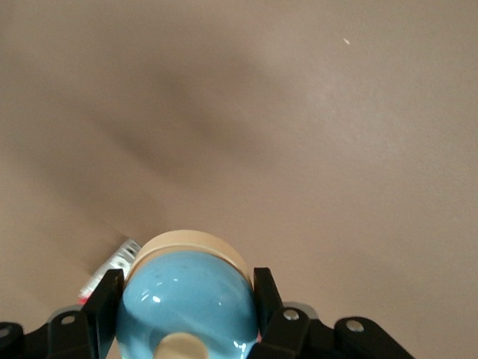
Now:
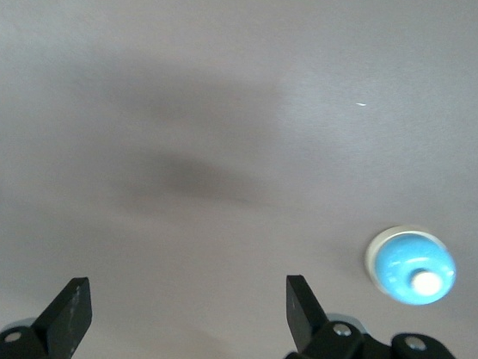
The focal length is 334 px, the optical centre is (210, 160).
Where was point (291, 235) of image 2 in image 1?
[252, 136]
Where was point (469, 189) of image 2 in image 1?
[404, 143]
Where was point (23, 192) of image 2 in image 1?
[34, 26]
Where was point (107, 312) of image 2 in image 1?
[77, 155]
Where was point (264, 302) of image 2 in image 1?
[210, 186]
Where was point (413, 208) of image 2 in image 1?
[355, 144]
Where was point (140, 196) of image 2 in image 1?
[137, 62]
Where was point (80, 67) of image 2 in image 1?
out of view
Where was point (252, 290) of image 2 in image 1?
[204, 173]
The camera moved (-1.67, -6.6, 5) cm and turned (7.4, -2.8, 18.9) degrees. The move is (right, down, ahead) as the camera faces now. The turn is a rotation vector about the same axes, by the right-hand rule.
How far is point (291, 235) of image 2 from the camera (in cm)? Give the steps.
In image 1: (252, 136)
Lens distortion: small
Corrected for the turn = (252, 136) rotated by (-7.4, 2.8, -18.9) degrees = (265, 163)
Parallax in y = 163 - 235 = -72 px
Pixels from centre = 163 - 160 = 3 px
Depth = (focal length * move down - pixels from centre * move ahead) / parallax = (334 * (-6.6) - 3 * 5) / (-72) = (-2204.4 - 15) / (-72) = -2219.4 / (-72) = 30.8 cm
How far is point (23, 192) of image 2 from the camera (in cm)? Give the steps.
In image 1: (34, 26)
Lens distortion: small
Corrected for the turn = (34, 26) rotated by (-7.4, 2.8, -18.9) degrees = (34, 133)
Parallax in y = 133 - 192 = -59 px
Pixels from centre = 133 - 160 = -27 px
Depth = (focal length * move down - pixels from centre * move ahead) / parallax = (334 * (-6.6) - (-27) * 5) / (-59) = (-2204.4 - (-135)) / (-59) = -2069.4 / (-59) = 35.1 cm
